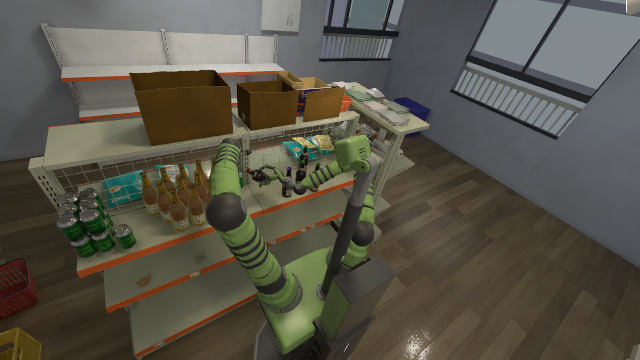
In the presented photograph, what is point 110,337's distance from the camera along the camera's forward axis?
1.745m

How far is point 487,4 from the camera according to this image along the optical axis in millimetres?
3668

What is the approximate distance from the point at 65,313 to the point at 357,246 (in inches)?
85.11

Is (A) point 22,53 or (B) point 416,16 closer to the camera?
(A) point 22,53

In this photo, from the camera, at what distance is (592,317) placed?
2.459m

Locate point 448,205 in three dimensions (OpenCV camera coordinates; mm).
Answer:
(1724, 342, 3442)

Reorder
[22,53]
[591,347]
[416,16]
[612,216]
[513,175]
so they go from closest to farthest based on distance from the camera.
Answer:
[591,347]
[22,53]
[612,216]
[513,175]
[416,16]

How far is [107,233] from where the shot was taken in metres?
1.153

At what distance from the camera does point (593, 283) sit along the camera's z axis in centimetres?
278.8

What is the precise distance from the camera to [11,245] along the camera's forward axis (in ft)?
6.950

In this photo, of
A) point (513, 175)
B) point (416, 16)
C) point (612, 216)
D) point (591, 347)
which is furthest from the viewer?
point (416, 16)

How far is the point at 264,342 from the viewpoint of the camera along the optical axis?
163.8cm

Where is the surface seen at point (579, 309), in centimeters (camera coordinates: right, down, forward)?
(253.4, 126.5, 250.5)

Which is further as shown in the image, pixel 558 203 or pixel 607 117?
pixel 558 203

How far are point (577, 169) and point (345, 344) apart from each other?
4.027m

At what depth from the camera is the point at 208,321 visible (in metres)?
1.889

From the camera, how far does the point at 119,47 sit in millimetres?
2753

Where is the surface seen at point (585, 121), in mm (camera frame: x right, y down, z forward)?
(3264, -719, 3153)

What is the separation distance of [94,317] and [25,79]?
248.1cm

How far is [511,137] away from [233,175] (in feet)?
14.518

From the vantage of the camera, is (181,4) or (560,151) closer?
(181,4)

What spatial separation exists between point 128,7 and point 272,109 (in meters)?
2.466

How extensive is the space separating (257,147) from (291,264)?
282.2cm
